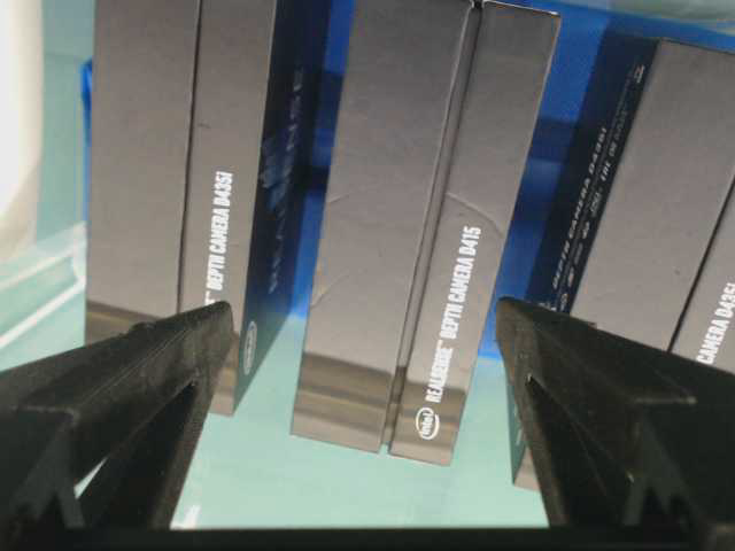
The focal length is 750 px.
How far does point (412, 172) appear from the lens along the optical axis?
0.21m

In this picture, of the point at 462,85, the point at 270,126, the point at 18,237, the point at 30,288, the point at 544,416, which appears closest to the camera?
the point at 544,416

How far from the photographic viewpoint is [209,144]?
218mm

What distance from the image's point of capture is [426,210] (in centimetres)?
21.6

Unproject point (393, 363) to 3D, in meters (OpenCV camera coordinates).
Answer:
(0.010, 0.024, 0.235)

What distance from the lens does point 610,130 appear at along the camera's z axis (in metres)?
0.22

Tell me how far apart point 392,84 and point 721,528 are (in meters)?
0.15

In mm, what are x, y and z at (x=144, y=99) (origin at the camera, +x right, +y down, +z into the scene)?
(-63, -54, 216)

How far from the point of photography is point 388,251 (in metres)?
0.22

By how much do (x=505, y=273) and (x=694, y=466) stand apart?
0.771 ft

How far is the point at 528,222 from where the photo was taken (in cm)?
30.4

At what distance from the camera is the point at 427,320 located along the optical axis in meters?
0.23

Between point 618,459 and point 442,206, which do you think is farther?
point 442,206

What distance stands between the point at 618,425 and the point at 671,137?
0.13m

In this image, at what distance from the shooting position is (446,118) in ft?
0.68

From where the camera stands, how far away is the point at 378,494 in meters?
0.40

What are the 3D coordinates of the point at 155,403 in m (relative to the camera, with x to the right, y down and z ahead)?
(-0.031, 0.018, 0.113)

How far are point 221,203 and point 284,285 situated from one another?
83 mm

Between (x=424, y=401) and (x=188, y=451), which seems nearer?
(x=188, y=451)

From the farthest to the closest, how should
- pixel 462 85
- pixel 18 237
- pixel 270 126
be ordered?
pixel 18 237 > pixel 270 126 > pixel 462 85

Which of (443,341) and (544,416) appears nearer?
(544,416)

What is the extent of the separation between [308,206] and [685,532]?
0.25 meters

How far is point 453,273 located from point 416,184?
29 mm
